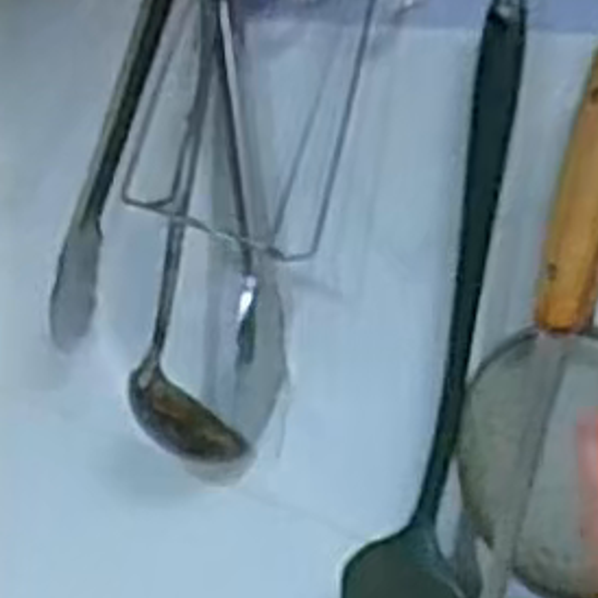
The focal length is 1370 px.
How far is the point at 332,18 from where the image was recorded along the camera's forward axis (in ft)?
2.082

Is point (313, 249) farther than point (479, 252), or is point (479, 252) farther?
point (313, 249)

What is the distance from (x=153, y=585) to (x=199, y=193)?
0.317 m

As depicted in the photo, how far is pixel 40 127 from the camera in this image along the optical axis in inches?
32.50

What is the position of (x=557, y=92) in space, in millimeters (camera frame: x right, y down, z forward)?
(102, -81, 565)

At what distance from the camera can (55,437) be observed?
2.816 feet

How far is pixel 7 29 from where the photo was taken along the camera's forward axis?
80.4cm

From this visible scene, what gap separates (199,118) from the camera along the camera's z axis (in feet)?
2.223

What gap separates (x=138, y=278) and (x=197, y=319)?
0.223 ft

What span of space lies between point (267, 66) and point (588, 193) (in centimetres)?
19.7

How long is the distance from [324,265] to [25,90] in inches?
10.31

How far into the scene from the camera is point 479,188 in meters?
0.570

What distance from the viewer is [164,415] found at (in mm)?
673

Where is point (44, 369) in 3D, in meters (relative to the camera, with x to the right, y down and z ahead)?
(-0.159, 0.044, 0.849)

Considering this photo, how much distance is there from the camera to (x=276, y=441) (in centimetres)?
68.9

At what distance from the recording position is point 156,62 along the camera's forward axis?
696mm

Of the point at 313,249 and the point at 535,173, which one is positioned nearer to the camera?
the point at 535,173

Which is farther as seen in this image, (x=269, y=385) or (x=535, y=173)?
(x=269, y=385)

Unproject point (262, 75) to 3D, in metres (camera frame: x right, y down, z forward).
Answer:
(-0.017, -0.103, 0.653)

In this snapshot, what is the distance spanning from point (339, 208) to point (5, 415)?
308mm

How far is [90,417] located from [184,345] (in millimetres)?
166
